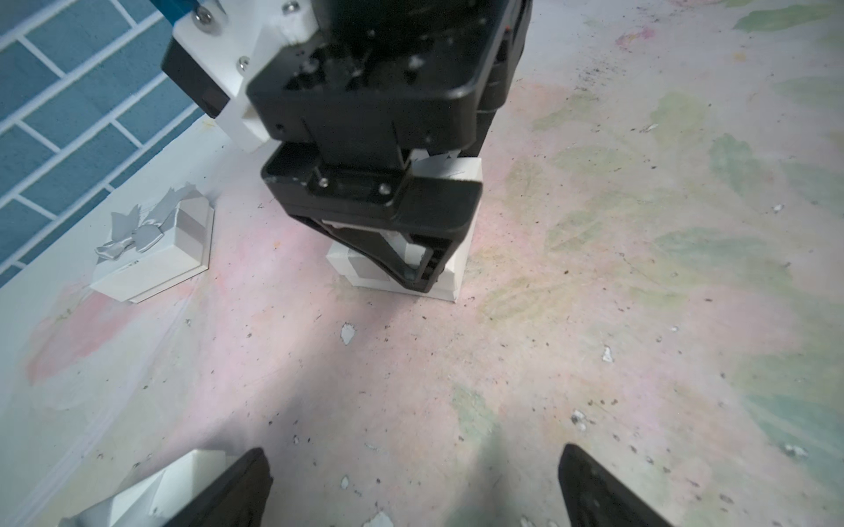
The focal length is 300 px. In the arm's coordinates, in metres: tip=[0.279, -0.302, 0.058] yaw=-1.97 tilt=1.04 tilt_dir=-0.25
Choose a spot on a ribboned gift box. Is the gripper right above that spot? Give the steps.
Ribboned gift box: pixel (156, 251)
Spot straight below the gripper: (437, 457)
Gap right in the image ~ -0.194 m
Gap up in the image ~ 0.125 m
Image right, in the arm's axes = (cos(yaw), sin(yaw)) = (cos(-1.97), sin(-1.97)) = (-0.389, -0.921)
Image up, in the arm's axes = (-sin(yaw), cos(yaw)) = (0.921, -0.389)
Move = gap right * image right + gap up * image up = -0.194 * (-0.389, -0.921) + 0.125 * (0.921, -0.389) = (0.191, 0.130) m
New position = tip + move = (0.279, -0.302) + (0.191, 0.130) = (0.470, -0.172) m
Distance to move = sqrt(0.191**2 + 0.130**2) = 0.231 m
Lined up (within 0.02 m)? 0.231 >= 0.02, so no
